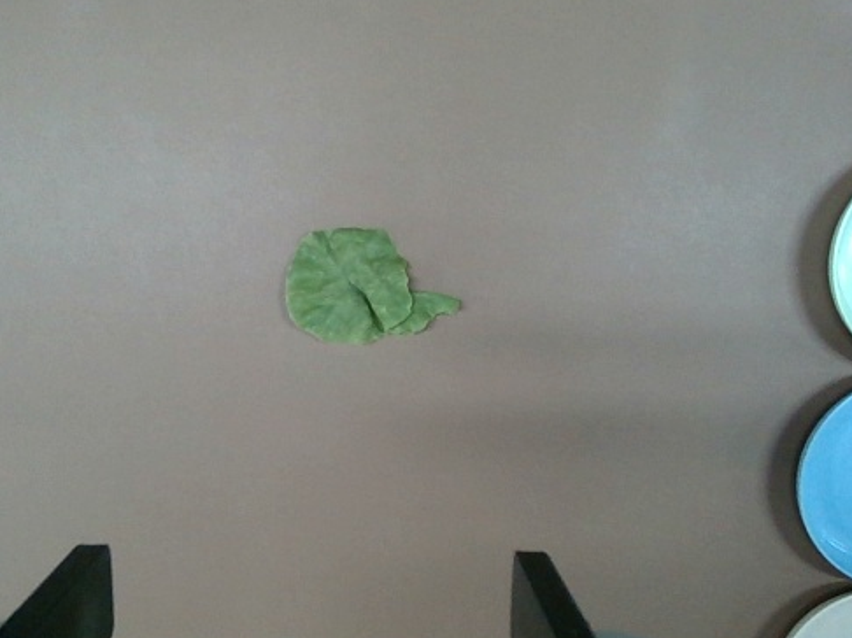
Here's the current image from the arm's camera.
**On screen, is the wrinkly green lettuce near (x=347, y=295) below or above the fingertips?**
above

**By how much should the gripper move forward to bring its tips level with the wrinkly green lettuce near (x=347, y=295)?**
~0.442 meters

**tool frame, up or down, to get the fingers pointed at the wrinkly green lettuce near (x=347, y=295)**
up

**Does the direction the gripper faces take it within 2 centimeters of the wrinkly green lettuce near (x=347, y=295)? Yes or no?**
no

